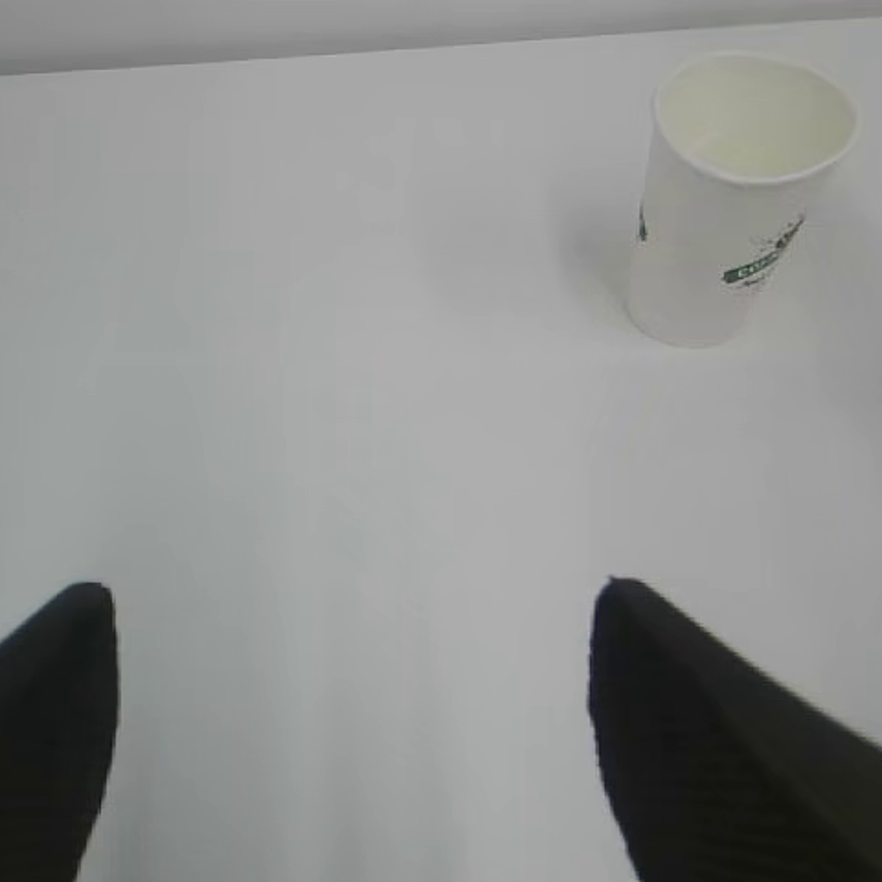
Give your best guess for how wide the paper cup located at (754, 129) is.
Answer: Around 7.2cm.
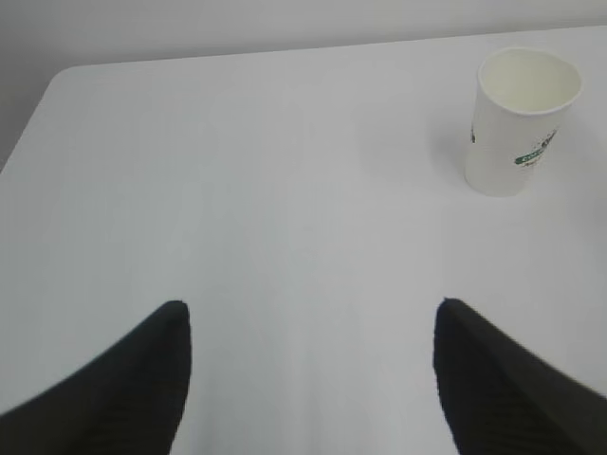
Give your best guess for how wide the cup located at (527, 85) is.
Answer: Around 7.1cm.
